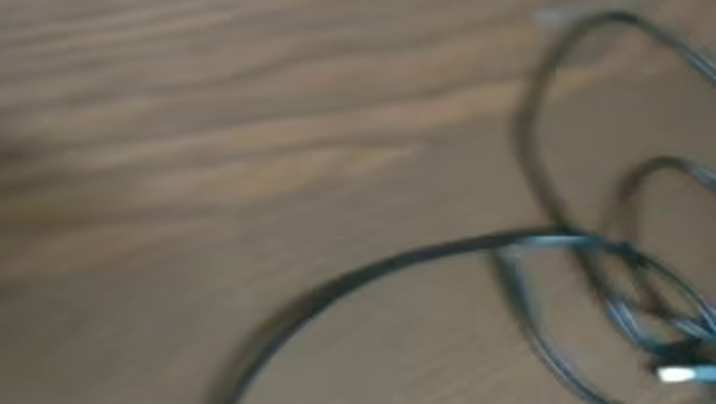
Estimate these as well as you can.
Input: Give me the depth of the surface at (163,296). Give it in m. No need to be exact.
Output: 0.29 metres
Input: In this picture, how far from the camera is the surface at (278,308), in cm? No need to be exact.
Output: 31 centimetres
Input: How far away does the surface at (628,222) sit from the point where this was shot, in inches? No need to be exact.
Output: 16 inches
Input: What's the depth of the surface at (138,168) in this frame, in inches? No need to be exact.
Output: 12 inches
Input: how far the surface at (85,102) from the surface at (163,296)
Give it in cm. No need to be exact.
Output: 8 centimetres
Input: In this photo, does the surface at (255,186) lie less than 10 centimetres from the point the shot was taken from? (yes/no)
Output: No
